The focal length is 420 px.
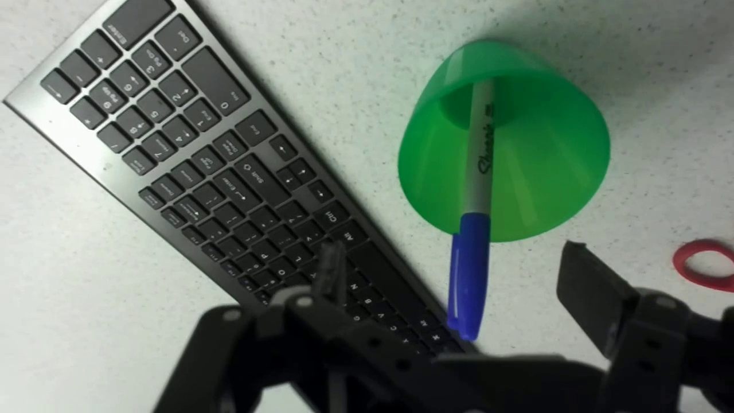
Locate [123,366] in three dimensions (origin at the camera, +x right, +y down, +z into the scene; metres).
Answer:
(-0.282, 0.183, 0.484)

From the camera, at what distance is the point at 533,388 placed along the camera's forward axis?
0.09 metres

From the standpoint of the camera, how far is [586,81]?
0.708 feet

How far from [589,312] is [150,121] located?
25.2cm

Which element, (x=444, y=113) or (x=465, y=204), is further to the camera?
(x=444, y=113)

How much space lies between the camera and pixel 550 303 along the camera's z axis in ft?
1.07

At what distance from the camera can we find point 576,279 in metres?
0.14

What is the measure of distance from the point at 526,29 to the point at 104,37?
0.720ft

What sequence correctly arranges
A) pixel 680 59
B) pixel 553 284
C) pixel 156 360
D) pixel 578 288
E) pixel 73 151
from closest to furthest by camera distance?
pixel 578 288, pixel 680 59, pixel 73 151, pixel 553 284, pixel 156 360

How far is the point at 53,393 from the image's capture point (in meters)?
0.56

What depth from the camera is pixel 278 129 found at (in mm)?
255

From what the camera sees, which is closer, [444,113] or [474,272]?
[474,272]

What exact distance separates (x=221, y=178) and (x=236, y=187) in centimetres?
1.1

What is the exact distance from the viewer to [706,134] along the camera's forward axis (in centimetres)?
22.5

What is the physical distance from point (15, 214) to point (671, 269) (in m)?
0.50

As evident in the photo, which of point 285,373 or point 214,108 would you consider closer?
point 285,373

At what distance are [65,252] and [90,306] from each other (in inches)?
2.99

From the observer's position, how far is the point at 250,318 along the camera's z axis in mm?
108

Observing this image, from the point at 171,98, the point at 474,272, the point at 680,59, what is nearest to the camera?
the point at 474,272

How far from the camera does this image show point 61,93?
245 mm

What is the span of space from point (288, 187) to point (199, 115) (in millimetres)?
69

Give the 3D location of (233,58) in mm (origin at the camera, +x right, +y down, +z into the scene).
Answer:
(-74, -82, 231)

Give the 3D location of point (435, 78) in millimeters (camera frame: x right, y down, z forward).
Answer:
(28, -54, 177)
